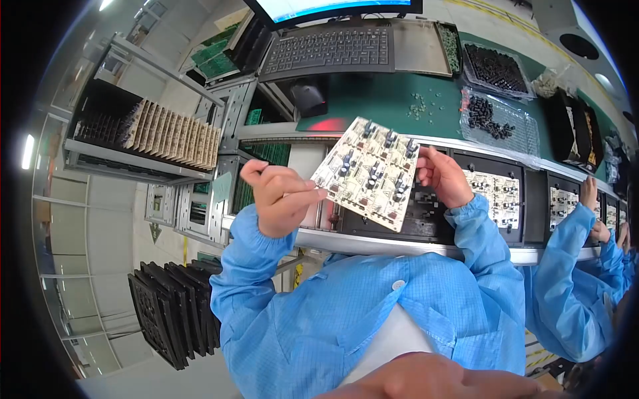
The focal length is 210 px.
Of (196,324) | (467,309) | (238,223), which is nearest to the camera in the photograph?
(467,309)

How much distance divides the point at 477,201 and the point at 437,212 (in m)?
0.144

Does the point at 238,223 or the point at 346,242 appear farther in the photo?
the point at 346,242

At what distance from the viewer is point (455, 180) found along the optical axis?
31.2 cm

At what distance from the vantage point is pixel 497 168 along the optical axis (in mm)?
403

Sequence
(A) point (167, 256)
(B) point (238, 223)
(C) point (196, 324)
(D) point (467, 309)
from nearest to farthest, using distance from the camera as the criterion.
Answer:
(D) point (467, 309) < (B) point (238, 223) < (C) point (196, 324) < (A) point (167, 256)

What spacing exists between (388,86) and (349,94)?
112mm

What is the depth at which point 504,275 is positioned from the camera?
278 millimetres

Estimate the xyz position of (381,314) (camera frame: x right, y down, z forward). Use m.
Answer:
(0.061, 0.138, 0.216)

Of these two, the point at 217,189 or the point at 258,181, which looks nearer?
the point at 258,181

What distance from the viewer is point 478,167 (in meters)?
0.419

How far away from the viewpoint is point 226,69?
65.1 cm

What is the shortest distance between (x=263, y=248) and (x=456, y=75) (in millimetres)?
650

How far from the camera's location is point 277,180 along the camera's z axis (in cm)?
23.1

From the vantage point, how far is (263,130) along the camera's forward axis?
0.565 m

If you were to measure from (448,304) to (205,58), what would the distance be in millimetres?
1072

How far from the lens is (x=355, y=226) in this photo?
478 millimetres

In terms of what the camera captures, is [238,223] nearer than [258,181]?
No

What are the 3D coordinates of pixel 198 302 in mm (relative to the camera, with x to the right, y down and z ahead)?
(-389, 297, 449)

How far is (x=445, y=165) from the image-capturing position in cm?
31.7

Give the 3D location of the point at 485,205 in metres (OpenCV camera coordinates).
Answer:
(0.285, 0.009, 0.300)

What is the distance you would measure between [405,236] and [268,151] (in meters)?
0.676

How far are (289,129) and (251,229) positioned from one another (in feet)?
1.121
